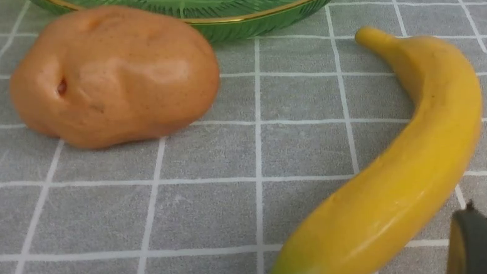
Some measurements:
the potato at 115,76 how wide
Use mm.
about 65 mm
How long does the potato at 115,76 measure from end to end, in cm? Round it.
about 9 cm
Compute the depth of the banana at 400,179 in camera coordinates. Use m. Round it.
about 0.23 m
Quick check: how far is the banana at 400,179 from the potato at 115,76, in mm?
about 129 mm
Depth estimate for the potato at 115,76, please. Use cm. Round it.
about 25 cm
